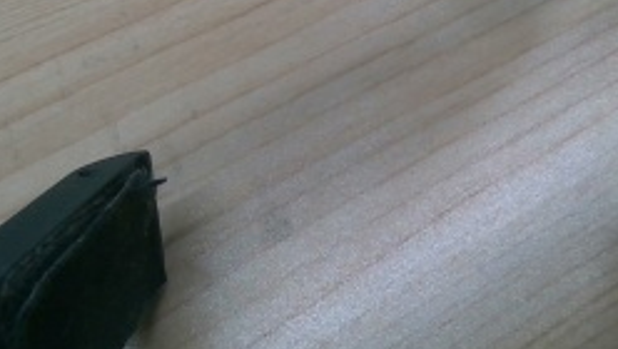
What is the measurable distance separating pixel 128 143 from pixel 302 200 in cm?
3.7

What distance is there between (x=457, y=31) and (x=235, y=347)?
0.08 meters

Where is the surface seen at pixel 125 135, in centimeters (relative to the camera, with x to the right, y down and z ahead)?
(-3.6, -0.8, 11.1)

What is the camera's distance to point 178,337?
0.09 meters

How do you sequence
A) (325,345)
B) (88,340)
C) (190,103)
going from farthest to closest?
(190,103), (325,345), (88,340)

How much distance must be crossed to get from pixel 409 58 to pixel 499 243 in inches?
1.69

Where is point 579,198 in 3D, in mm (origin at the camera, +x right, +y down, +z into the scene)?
(51, 4, 98)

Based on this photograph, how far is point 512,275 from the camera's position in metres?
0.09

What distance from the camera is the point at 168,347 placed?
0.09m

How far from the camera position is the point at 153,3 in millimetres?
124

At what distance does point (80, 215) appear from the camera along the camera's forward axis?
6.9cm

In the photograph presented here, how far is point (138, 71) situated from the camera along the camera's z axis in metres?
0.12

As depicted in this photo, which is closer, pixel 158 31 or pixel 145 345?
pixel 145 345

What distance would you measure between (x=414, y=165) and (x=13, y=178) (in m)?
0.08

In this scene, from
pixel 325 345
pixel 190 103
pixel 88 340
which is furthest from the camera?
pixel 190 103

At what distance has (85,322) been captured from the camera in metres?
0.07

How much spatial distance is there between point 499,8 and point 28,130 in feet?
0.34

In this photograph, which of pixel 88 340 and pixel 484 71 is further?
pixel 484 71

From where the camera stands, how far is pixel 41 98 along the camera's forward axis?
0.12m

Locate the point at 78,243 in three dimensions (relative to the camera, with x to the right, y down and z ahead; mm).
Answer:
(-27, 8, 67)

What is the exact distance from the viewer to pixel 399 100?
4.29 inches

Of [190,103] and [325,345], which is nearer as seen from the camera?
[325,345]

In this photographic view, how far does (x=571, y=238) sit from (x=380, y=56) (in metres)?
0.05
